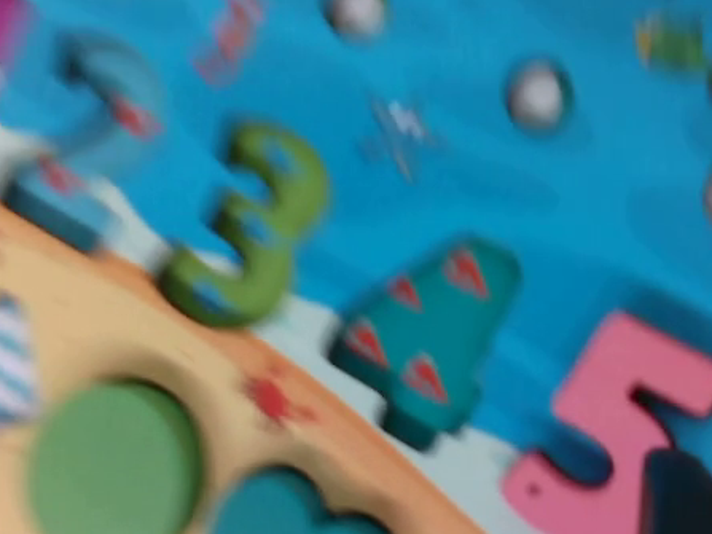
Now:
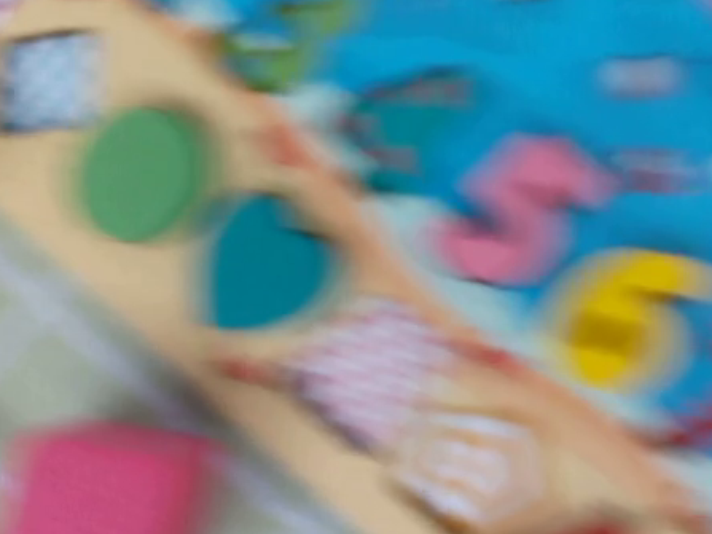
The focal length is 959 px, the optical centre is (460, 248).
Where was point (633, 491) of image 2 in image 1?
out of view
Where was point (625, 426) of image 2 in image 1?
out of view
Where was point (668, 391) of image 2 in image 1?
out of view
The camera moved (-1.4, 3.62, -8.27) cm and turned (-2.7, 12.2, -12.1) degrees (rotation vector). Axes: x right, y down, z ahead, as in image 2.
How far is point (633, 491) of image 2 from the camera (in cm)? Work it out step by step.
In image 1: out of view, so can't triangulate
Depth by eye ≈ 28.6 cm
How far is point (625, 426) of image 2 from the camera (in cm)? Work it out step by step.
In image 1: out of view, so can't triangulate
Depth by eye ≈ 28.7 cm
